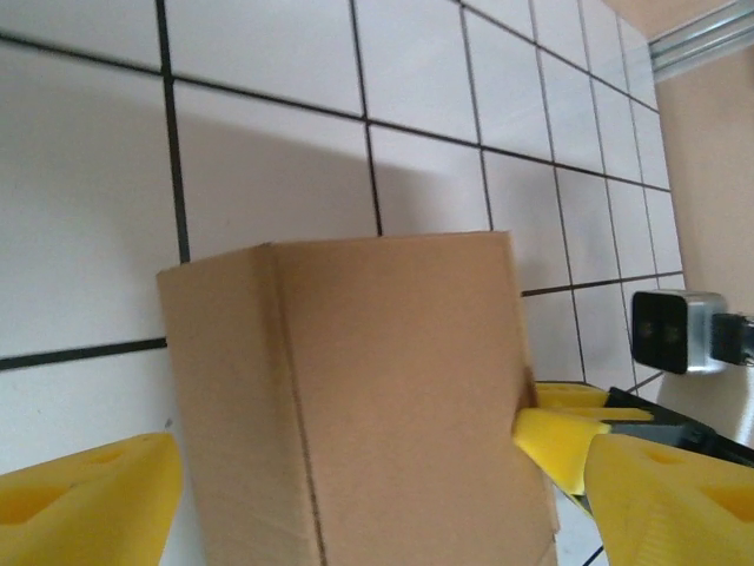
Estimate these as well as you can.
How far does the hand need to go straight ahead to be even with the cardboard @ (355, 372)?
3.7 centimeters
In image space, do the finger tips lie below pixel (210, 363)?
yes
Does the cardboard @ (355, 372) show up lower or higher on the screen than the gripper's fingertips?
higher
